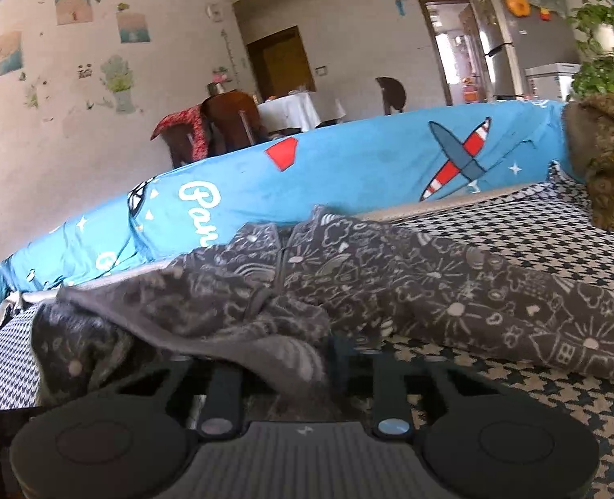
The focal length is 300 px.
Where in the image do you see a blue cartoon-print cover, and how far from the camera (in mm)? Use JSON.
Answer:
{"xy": [362, 168], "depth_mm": 484}

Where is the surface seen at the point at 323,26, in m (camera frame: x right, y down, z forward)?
(0.224, -3.000, 3.233)

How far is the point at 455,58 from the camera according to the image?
127.64 inches

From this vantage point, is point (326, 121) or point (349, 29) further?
point (349, 29)

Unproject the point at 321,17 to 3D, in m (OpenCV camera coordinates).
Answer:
(0.198, -3.133, 3.175)

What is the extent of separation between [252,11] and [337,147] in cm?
433.7

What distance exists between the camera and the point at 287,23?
3.31 metres

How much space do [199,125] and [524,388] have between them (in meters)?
1.72

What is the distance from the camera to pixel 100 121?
4.591 feet

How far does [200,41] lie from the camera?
2195 mm

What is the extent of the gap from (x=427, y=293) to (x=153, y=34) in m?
2.63

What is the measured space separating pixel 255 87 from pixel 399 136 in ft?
10.38

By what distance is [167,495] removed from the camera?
3.3 centimetres

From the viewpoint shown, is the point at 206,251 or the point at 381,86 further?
the point at 381,86

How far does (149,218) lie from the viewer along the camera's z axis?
1.797 feet

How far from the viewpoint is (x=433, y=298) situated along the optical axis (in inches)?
9.32

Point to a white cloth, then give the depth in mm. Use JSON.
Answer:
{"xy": [293, 111], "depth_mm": 1799}

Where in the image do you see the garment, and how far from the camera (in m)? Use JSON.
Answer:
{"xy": [443, 293], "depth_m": 0.241}

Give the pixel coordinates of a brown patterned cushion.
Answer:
(601,156)

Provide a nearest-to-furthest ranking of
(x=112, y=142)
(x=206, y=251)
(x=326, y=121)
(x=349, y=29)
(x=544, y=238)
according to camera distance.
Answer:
1. (x=544, y=238)
2. (x=206, y=251)
3. (x=112, y=142)
4. (x=326, y=121)
5. (x=349, y=29)

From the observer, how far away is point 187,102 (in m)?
2.11
